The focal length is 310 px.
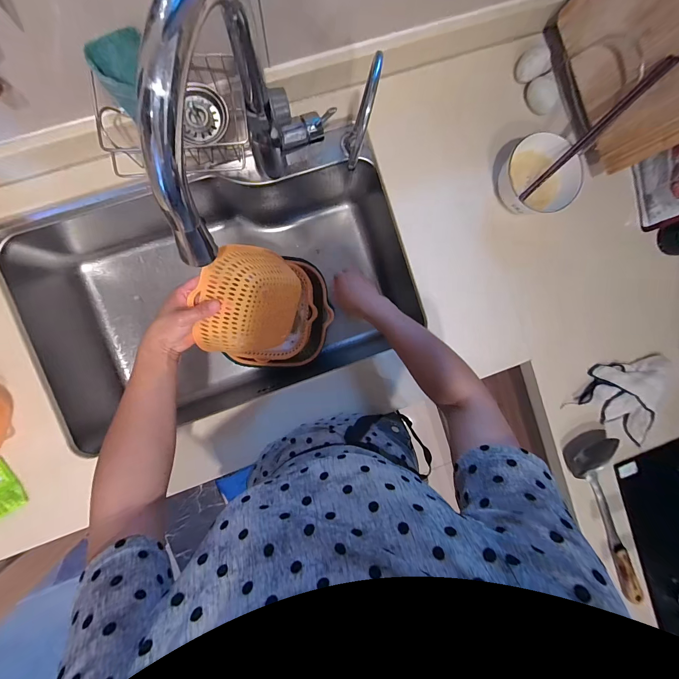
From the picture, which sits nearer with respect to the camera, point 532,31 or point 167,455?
point 167,455

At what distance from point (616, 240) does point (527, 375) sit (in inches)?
13.24

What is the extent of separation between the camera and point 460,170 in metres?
0.58

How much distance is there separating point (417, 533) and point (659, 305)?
0.74 metres

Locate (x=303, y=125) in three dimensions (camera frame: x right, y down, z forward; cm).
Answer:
(-5.4, -32.7, 47.4)

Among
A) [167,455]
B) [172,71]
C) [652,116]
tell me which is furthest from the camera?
[652,116]

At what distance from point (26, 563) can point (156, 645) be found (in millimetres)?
591

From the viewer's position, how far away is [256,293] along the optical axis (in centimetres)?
41.2

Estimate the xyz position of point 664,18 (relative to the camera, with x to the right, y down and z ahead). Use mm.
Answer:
(427, -423, 405)

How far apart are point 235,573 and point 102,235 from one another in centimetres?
75.8

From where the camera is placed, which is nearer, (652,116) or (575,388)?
(652,116)

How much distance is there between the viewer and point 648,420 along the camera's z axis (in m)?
0.62

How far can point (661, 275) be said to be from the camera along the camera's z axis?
63.7 cm

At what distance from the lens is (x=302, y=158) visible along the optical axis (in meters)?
0.56

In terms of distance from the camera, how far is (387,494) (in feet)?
0.89

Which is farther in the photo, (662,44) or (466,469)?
(662,44)

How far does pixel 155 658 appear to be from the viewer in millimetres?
210

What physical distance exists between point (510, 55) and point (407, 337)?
0.55m

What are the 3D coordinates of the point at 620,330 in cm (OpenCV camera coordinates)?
(59.5, -1.9, 66.6)

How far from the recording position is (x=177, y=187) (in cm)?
25.0

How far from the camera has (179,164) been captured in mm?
235

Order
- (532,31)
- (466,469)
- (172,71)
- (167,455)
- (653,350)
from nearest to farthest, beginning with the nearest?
(172,71) → (466,469) → (167,455) → (532,31) → (653,350)

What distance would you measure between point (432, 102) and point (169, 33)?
517 mm
